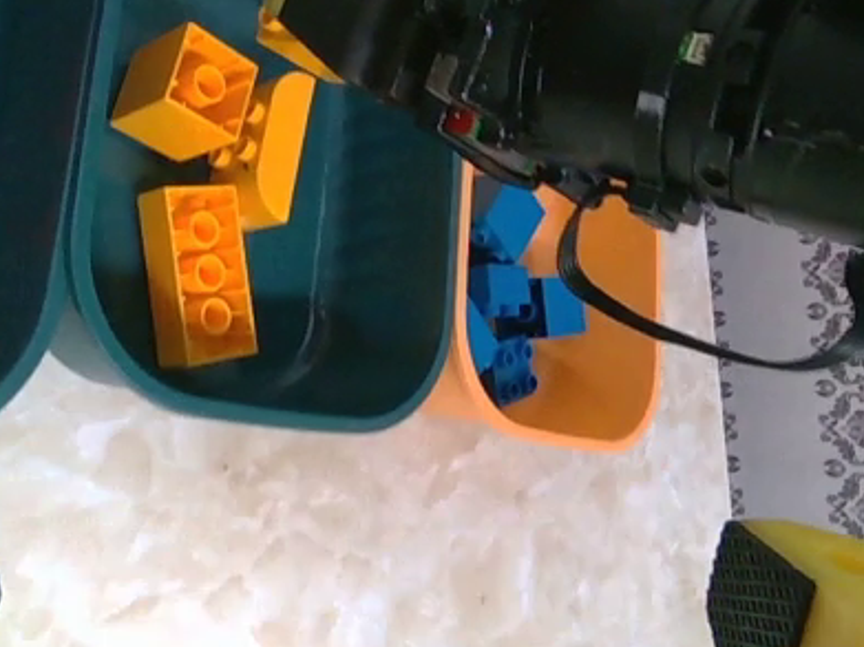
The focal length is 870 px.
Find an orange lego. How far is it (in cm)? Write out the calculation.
Position in the image: (191, 224)
Edges: (186, 186), (209, 364)
Span in the image = sqrt((209 - 186)^2 + (364 - 186)^2) = 179 px
Real span: about 6.5 cm
Distance from the camera = focal length * real span / span in the image = 870 * 6.5 / 179 = 31.6 cm
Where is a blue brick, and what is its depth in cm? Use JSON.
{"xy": [509, 213], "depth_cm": 42.9}
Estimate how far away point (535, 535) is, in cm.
46.8
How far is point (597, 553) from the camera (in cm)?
50.4
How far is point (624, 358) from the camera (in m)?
0.45
